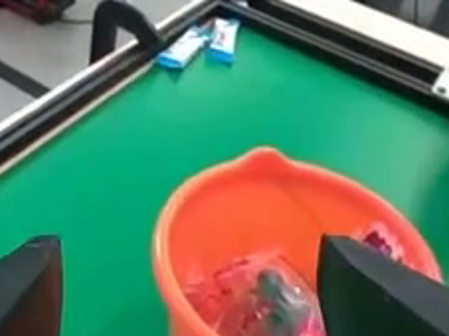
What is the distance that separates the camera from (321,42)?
0.817 meters

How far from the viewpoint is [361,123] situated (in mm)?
722

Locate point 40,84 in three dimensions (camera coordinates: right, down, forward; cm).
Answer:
(-61.8, -28.2, 208.5)

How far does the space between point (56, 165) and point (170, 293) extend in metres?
0.285

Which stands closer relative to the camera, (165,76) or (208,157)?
(208,157)

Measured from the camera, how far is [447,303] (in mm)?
84

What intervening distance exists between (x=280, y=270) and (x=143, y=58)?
37.2 cm

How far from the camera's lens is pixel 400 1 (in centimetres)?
266.5

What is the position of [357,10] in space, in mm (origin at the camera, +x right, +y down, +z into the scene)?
(179, -218, 911)

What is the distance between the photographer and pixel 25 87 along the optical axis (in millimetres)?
2051

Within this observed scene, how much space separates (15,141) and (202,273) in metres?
0.257

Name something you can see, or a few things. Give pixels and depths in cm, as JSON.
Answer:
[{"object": "orange bucket", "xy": [283, 320], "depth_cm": 40.5}]

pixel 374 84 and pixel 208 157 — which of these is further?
pixel 374 84

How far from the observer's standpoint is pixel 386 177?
664 millimetres

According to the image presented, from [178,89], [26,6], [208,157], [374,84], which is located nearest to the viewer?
[208,157]

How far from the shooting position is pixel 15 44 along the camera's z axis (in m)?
2.225

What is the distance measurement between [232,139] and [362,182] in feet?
0.442

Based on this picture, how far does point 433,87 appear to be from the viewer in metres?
0.766
